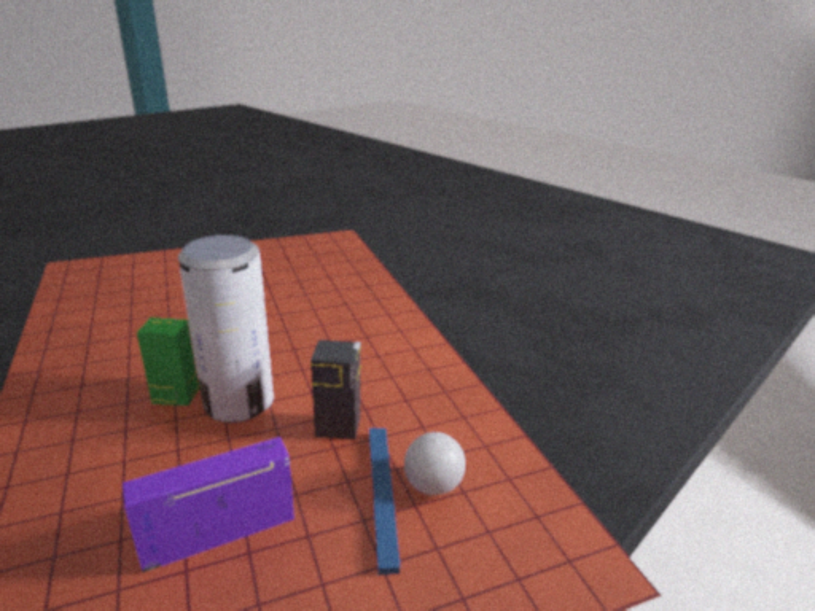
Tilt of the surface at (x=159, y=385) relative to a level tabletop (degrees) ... 90 degrees
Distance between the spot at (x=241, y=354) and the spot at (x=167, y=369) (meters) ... 0.072 m
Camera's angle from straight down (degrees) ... 62 degrees
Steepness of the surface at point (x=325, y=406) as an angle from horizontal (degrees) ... 90 degrees
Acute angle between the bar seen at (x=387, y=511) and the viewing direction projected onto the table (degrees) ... 7 degrees
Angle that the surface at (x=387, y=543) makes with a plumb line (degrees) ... 90 degrees
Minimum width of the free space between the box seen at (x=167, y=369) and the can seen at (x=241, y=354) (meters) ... 0.011 m
